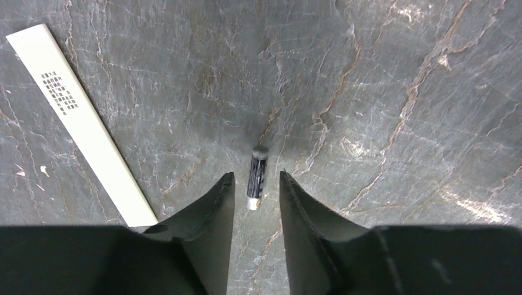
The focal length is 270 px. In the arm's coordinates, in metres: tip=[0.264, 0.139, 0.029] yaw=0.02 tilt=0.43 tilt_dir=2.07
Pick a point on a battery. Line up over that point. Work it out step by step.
Battery: pixel (260, 152)
Where the gripper would land: (264, 160)
Gap right in the picture ≈ -0.003 m
Gap up in the picture ≈ 0.005 m
Picture right, in the arm's axes = (cos(yaw), sin(yaw)) = (cos(0.02), sin(0.02)) = (1.000, 0.020)
Picture up, in the arm's axes = (-sin(yaw), cos(yaw)) = (-0.020, 1.000)
Move = gap right × picture right + gap up × picture up = -0.003 × (1.000, 0.020) + 0.005 × (-0.020, 1.000) = (-0.003, 0.005) m
Target = tip + move = (0.264, 0.139) + (-0.003, 0.005) = (0.261, 0.144) m
Distance to move = √((-0.003)² + 0.005²) = 0.006 m
Lined up before moving (within 0.02 m)? 0.006 < 0.02, so yes
